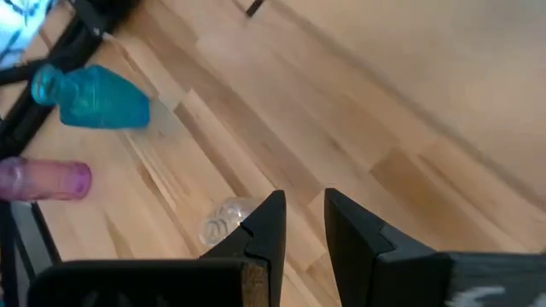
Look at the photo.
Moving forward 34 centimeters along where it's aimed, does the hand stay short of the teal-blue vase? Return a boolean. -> False
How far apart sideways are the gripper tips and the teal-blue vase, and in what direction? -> 23.0 centimeters to the left.
